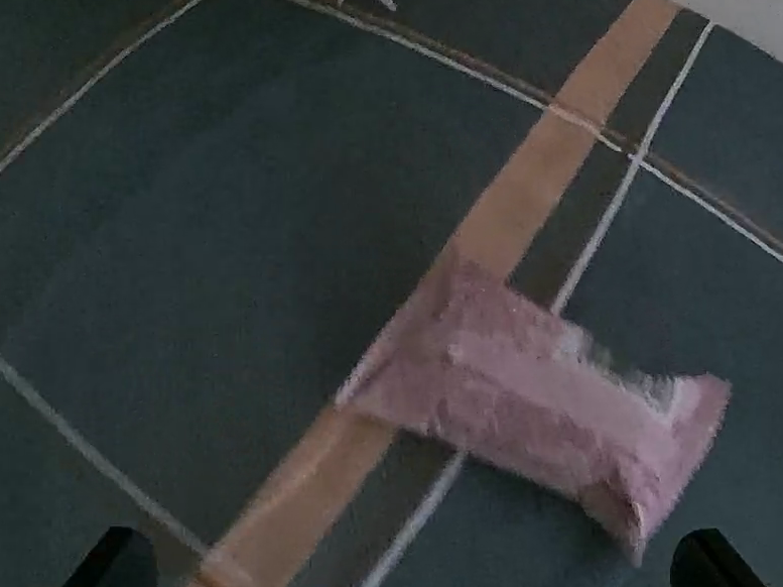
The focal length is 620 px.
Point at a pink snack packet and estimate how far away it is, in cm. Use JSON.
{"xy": [471, 367], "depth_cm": 17.0}
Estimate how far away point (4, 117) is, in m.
0.241
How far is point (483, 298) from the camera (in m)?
0.181
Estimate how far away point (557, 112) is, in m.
0.256
